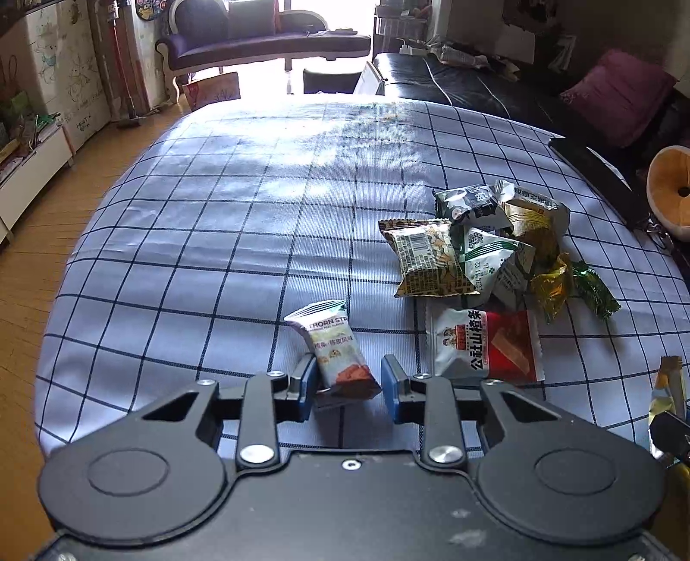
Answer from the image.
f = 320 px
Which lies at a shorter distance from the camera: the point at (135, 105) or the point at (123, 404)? the point at (123, 404)
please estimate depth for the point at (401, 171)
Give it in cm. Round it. 28 centimeters
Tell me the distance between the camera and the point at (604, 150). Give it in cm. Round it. 101 centimeters
